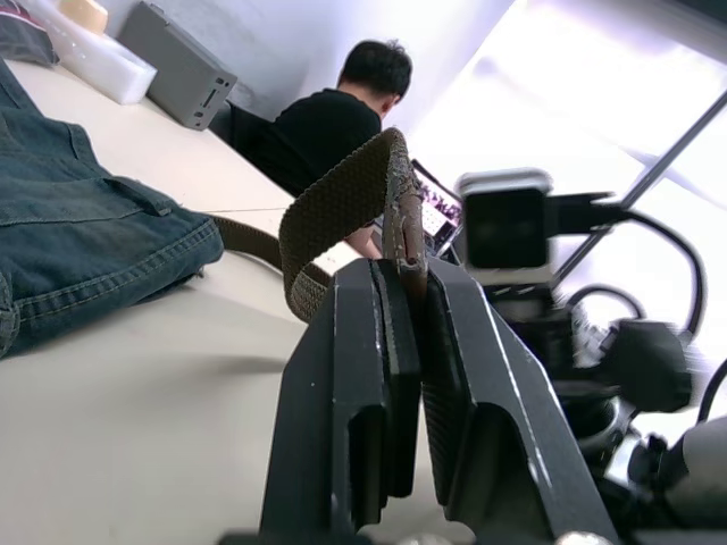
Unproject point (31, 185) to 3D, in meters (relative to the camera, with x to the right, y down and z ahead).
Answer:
(-0.215, -0.055, 0.292)

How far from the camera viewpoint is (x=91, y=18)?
23.80 inches

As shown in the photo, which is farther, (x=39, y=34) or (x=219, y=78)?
(x=219, y=78)

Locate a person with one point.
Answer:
(324, 126)

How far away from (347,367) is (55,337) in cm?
22.1

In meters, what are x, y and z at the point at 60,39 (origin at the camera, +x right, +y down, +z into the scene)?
(-0.358, -0.275, 0.536)

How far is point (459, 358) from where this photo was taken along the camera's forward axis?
6.4cm

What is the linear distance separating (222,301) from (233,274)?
0.164 feet

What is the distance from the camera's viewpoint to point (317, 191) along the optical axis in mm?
146

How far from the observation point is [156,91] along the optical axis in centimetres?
72.4

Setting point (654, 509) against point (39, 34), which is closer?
point (654, 509)

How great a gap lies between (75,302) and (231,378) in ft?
0.318

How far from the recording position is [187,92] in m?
0.723

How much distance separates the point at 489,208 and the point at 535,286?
45 mm

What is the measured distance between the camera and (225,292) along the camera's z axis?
0.361 metres

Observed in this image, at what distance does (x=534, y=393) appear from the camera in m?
0.061

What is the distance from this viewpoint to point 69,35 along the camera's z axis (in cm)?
54.5

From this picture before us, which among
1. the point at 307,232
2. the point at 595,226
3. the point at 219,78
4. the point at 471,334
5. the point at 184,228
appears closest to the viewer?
the point at 471,334
